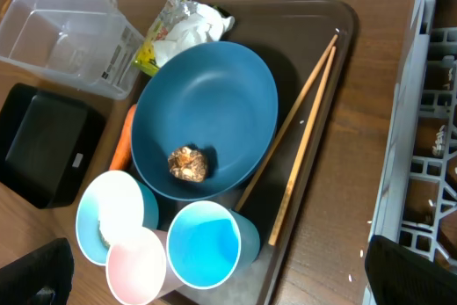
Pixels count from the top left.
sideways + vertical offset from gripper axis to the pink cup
Go 83 mm left and 169 mm down.
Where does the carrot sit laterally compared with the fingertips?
It's 150 mm left.
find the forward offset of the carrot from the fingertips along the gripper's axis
I'd say 310 mm.
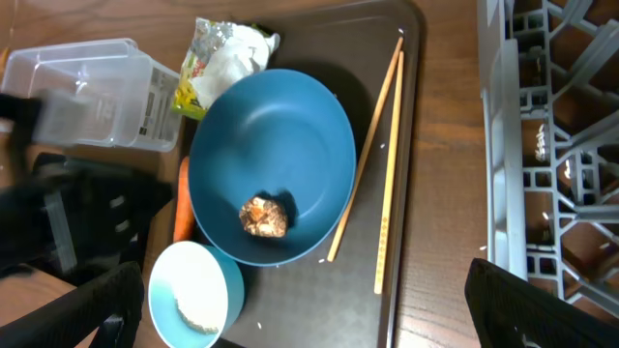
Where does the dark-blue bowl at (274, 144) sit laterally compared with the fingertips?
It's 40 mm left.
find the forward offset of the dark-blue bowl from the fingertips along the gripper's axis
I'd say 281 mm.
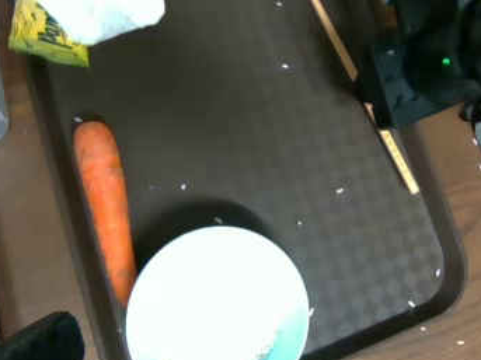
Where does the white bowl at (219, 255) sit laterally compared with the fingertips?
It's 56 mm left.
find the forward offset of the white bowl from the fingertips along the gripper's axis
I'd say 193 mm.
